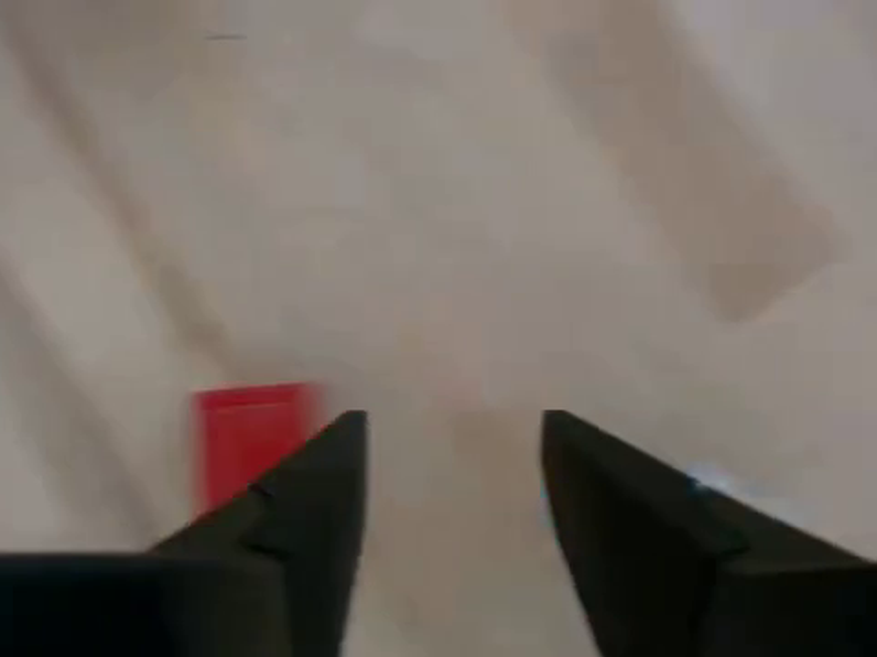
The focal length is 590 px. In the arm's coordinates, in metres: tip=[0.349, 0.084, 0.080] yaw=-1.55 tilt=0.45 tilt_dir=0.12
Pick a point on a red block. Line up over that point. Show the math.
Red block: pixel (257, 420)
Going straight down, the gripper lands at: (441, 413)
Offset right in the picture ≈ -0.060 m
Offset up in the picture ≈ -0.003 m
Picture right, in the arm's axes = (cos(yaw), sin(yaw)) = (cos(-1.55), sin(-1.55)) = (0.021, -1.000)
Picture up, in the arm's axes = (-sin(yaw), cos(yaw)) = (1.000, 0.021)
Move = offset right × picture right + offset up × picture up = -0.060 × (0.021, -1.000) + (-0.003) × (1.000, 0.021) = (-0.004, 0.060) m
New position = tip + move = (0.349, 0.084) + (-0.004, 0.060) = (0.345, 0.144) m
Distance to move = √((-0.004)² + 0.060²) = 0.060 m
Lined up to begin with (within 0.02 m)? 0.060 ≥ 0.02, so no
